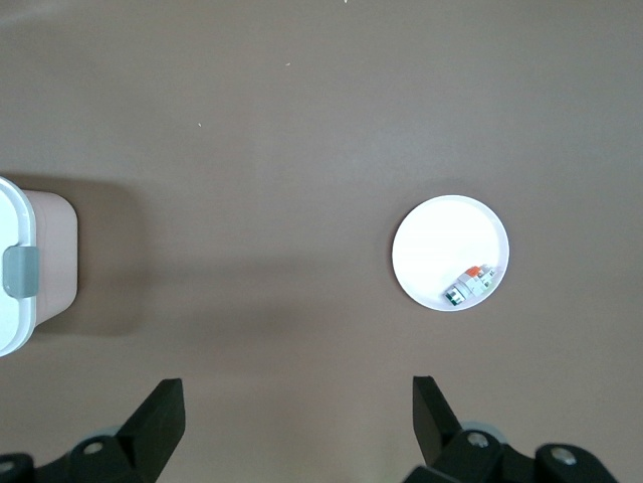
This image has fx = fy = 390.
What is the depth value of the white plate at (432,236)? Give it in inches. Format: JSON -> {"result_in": 25}
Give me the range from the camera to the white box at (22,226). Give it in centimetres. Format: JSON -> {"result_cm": 47}
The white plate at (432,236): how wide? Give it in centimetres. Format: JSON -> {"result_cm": 19}
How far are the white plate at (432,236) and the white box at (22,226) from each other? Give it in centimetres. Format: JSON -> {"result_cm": 57}
